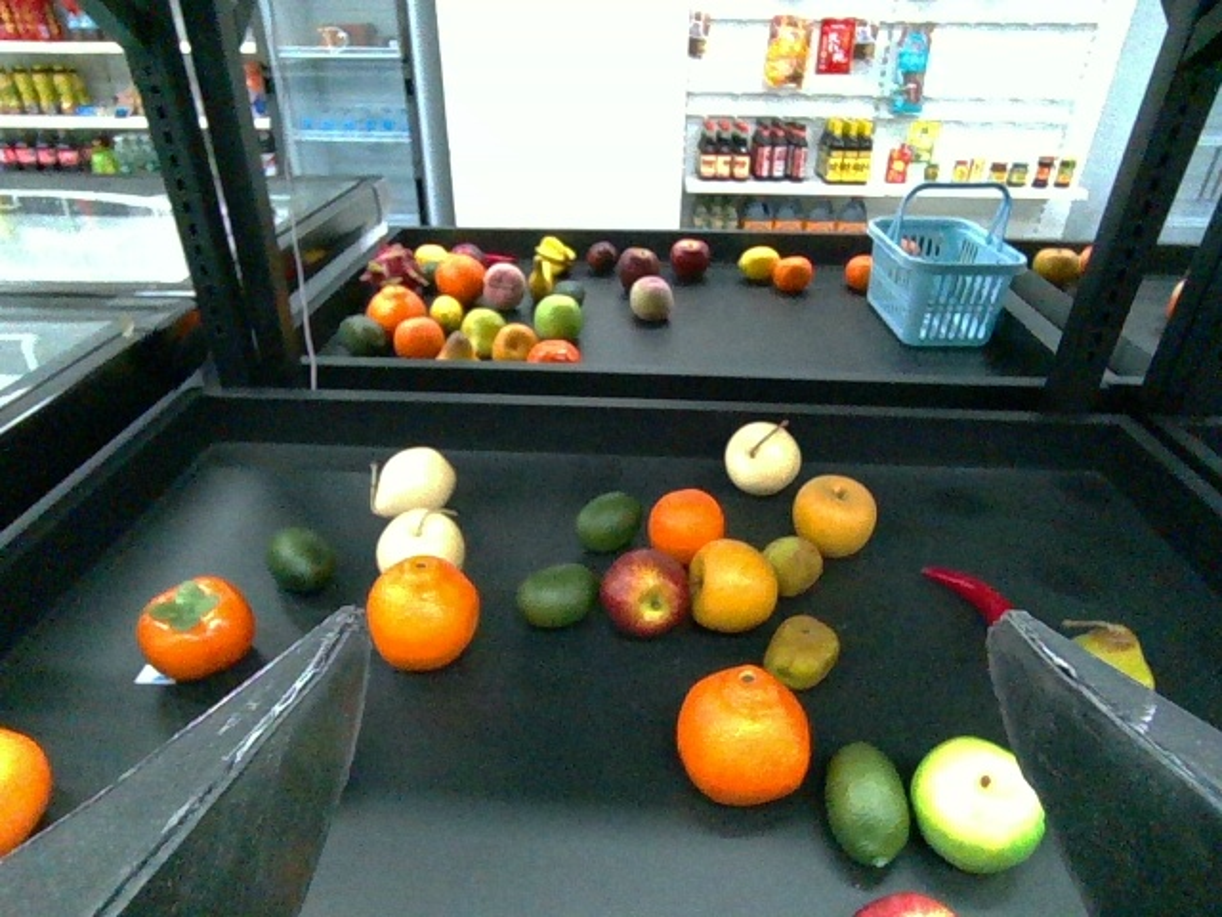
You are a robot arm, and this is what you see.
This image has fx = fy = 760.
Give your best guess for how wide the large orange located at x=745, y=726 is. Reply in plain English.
9.5 cm wide.
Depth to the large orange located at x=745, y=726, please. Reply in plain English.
53.2 cm or so.
